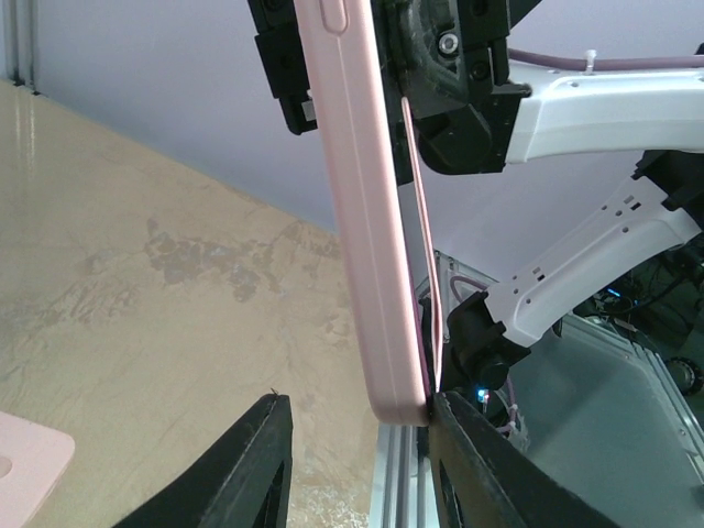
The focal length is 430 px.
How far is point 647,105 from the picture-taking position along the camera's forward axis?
29.1 cm

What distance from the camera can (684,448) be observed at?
0.708m

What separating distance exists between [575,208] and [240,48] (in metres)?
0.603

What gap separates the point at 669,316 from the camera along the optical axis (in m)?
2.401

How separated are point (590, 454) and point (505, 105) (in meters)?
0.547

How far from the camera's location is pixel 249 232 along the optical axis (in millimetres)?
632

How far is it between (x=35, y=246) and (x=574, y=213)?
78.1cm

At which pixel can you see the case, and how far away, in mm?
(358, 220), 89 mm

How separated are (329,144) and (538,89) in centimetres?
24.3

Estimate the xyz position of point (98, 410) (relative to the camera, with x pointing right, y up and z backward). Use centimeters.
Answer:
(-22.1, -12.6, -36.9)

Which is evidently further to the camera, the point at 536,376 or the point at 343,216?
the point at 536,376

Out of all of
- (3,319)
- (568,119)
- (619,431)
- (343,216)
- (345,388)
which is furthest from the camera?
(619,431)

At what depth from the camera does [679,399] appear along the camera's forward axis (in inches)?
32.16

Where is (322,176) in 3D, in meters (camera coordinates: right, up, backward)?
(-0.053, 0.153, -0.742)

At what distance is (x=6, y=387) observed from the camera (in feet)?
1.158

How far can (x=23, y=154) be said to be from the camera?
55.0 cm

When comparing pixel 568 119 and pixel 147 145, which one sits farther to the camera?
pixel 147 145

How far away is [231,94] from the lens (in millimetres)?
678
